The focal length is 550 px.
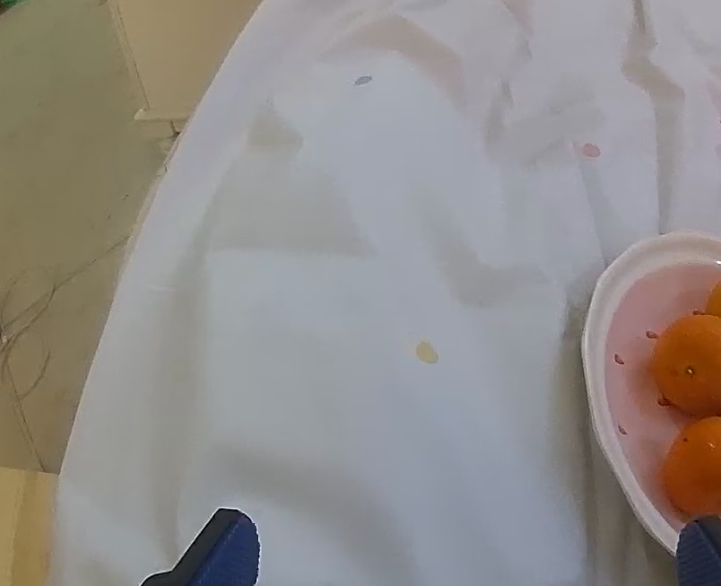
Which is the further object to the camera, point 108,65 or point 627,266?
point 108,65

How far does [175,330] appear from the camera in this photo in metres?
0.25

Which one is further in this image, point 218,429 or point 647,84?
point 647,84

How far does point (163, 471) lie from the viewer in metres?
0.21

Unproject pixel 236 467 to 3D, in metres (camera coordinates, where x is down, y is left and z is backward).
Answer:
(0.063, 0.048, -0.196)

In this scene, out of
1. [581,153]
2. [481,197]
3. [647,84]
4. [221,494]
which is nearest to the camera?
[221,494]

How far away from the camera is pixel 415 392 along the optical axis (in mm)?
205

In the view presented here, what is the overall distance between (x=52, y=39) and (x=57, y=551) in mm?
1790

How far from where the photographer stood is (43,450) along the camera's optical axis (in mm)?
735

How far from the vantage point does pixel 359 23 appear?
0.33 metres

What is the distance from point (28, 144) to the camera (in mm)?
1140

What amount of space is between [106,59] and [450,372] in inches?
58.21

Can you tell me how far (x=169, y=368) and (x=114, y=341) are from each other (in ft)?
0.15

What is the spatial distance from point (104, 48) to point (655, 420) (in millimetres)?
1614

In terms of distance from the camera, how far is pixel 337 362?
0.21 m

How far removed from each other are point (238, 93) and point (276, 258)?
13.1 cm

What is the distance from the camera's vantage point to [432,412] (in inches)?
7.94

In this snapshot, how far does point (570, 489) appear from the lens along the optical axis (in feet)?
0.64

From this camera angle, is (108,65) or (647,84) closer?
(647,84)

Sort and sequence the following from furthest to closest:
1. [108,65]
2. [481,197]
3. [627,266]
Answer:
[108,65] > [481,197] > [627,266]

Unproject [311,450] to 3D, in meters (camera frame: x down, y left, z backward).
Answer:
(0.056, 0.019, -0.194)

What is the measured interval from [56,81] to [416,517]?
1557mm

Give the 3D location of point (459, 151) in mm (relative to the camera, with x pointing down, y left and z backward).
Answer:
(-78, -51, -291)
